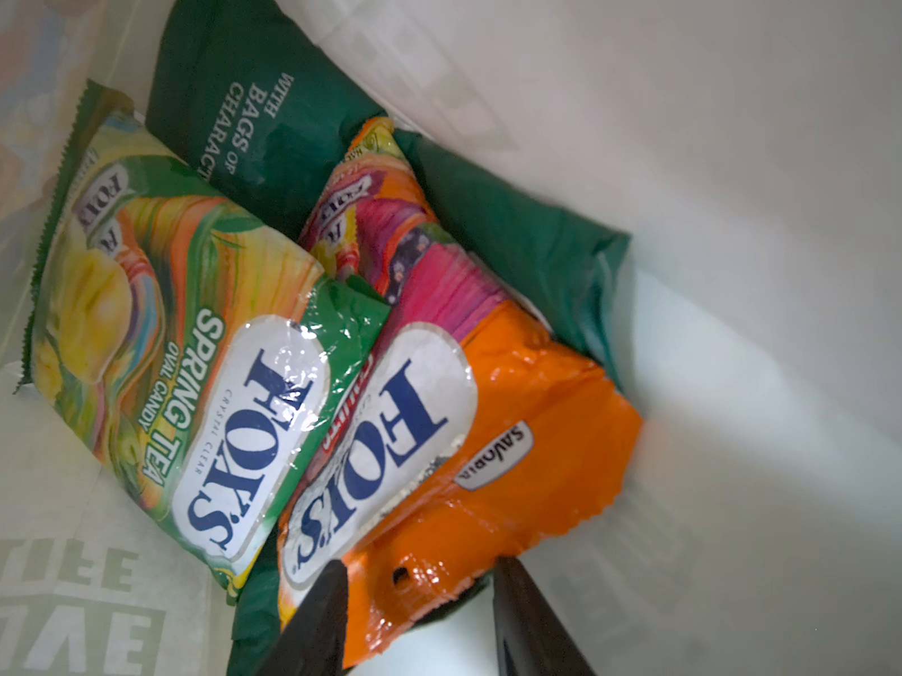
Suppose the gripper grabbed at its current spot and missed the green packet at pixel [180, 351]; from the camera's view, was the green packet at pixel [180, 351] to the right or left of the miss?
left

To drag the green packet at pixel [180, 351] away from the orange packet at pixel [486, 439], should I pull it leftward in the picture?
yes

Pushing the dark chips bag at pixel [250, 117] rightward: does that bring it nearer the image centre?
yes

